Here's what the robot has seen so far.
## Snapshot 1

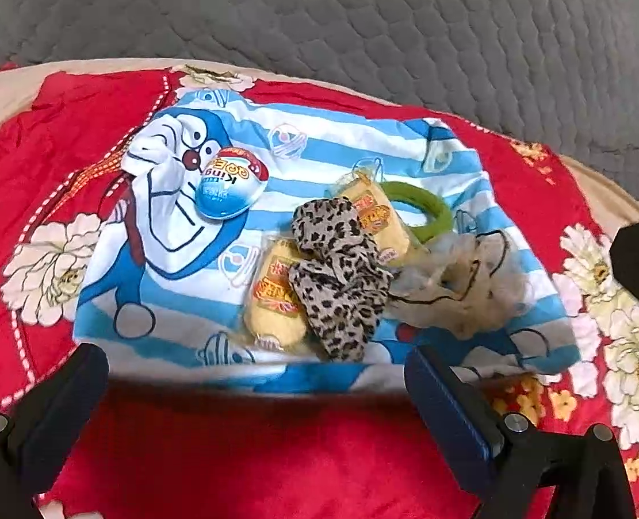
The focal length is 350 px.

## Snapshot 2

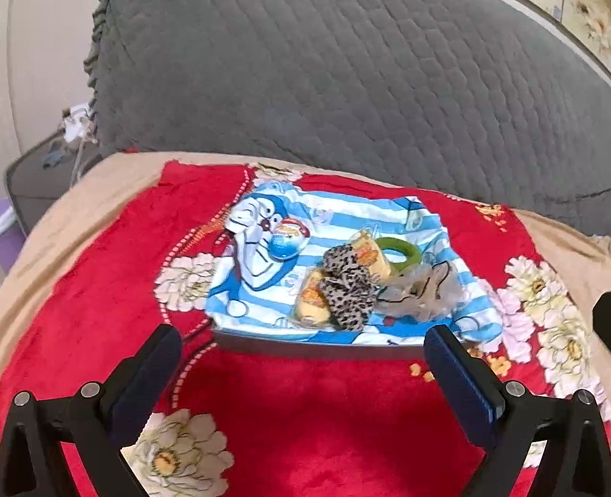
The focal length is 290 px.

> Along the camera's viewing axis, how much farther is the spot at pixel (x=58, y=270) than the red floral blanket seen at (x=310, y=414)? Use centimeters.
4.8
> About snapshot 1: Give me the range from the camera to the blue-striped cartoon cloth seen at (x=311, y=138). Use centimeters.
31.4
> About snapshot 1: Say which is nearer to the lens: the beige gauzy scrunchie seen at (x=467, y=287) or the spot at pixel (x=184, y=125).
beige gauzy scrunchie seen at (x=467, y=287)
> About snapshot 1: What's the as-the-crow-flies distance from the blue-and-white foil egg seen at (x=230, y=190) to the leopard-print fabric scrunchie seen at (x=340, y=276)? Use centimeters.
10.7
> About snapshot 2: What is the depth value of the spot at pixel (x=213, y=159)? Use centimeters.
59.9
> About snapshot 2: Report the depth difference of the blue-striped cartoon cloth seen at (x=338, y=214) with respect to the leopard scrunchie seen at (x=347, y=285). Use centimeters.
13.8
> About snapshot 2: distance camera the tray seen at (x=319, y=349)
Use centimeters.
28.9
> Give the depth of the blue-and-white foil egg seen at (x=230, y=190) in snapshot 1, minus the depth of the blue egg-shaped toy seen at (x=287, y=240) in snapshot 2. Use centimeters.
-13.3
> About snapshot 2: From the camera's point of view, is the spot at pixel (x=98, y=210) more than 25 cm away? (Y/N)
Y.
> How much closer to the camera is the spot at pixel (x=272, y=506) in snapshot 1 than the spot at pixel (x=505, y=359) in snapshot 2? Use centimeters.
12.4
